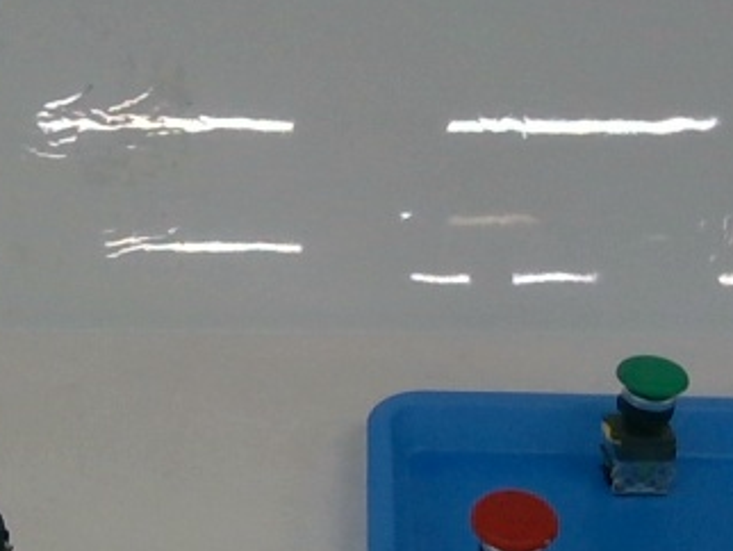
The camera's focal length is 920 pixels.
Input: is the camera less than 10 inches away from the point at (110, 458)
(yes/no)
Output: No
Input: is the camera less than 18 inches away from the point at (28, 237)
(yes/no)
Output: No
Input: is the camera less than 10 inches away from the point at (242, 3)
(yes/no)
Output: No
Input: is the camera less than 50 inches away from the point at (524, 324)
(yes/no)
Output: Yes
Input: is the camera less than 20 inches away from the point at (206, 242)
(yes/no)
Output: No
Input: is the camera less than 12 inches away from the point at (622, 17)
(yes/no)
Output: No
